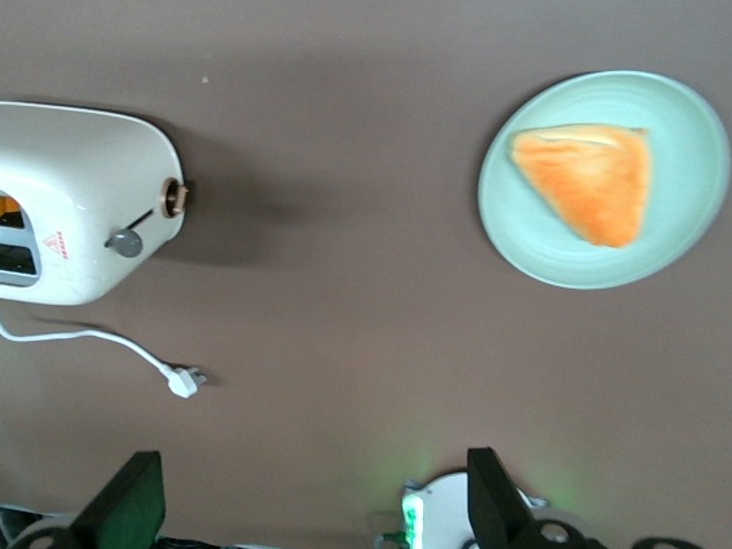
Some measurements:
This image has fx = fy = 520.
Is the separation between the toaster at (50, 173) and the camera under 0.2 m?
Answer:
no
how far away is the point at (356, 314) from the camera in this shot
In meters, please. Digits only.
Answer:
0.579
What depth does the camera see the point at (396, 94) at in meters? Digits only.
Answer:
0.460
